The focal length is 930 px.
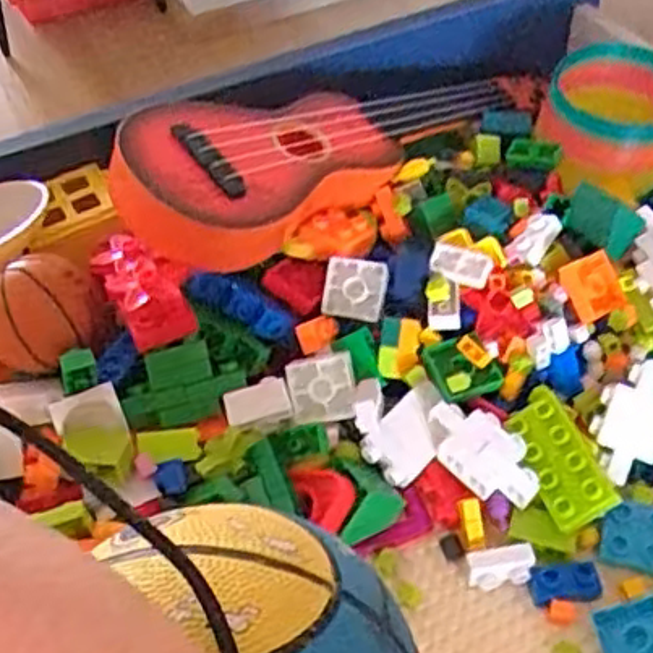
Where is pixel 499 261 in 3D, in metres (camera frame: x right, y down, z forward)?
(0.095, -0.036, 0.506)

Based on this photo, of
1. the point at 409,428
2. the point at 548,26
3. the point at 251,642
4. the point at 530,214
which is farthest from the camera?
the point at 548,26

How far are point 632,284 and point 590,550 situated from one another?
0.149 m

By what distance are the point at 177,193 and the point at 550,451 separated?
0.223 metres

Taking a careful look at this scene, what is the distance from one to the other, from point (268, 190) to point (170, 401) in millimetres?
120

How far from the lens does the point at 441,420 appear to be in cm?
46.9

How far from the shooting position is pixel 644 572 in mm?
445

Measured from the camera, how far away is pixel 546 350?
19.42 inches

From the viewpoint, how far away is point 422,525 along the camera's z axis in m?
0.474

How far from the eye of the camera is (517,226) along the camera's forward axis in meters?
0.528

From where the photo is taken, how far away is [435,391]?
1.618ft

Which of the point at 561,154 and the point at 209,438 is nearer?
the point at 209,438

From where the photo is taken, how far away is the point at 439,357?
49.6 centimetres

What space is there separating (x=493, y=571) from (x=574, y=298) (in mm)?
154

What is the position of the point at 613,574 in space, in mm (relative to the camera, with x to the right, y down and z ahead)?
(136, 117, 448)

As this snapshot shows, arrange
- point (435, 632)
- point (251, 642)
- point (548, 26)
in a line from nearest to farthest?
point (251, 642) → point (435, 632) → point (548, 26)

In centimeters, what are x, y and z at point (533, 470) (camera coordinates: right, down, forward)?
(10.2, 7.0, 46.0)

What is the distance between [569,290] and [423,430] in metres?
0.111

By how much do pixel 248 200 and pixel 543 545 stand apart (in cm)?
22.4

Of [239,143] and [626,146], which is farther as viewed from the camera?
[626,146]

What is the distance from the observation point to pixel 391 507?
461 mm

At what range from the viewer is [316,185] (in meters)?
0.505

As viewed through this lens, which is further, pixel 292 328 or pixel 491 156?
pixel 491 156
